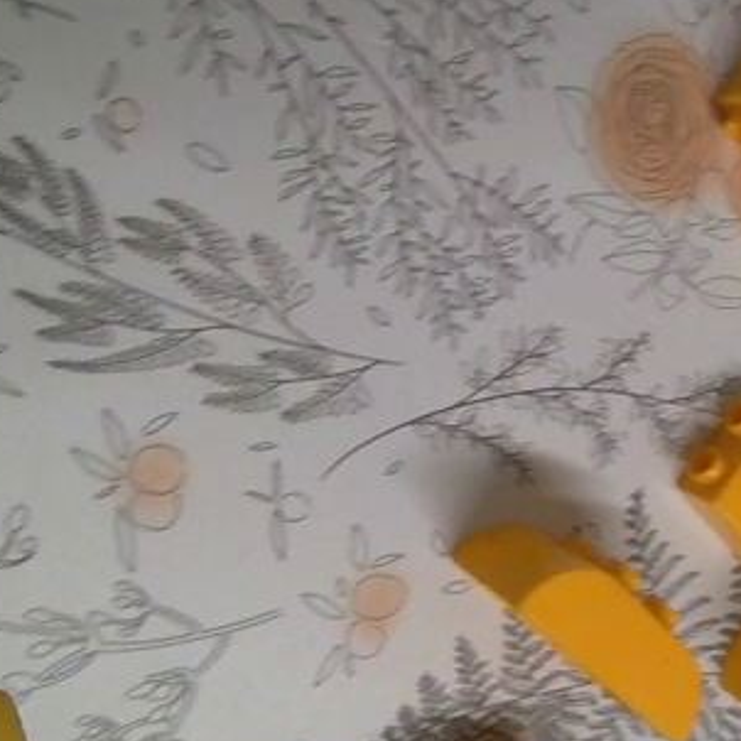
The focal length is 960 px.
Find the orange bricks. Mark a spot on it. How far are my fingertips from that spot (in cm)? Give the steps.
Where the fingertips would meet: at (500, 726), depth ≈ 9.4 cm
Orange bricks: at (577, 626), depth ≈ 20.3 cm
Forward = object depth − fingertip depth = 20.3 − 9.4 = 10.9 cm
Right of the fingertips ≈ 1.9 cm
Down from the fingertips ≈ 1.9 cm
Distance = √(forward² + right² + down²) = √(10.9² + 1.9² + 1.9²) = 11.2 cm
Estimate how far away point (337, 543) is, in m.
0.21
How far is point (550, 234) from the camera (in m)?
0.22
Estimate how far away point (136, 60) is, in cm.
17.4
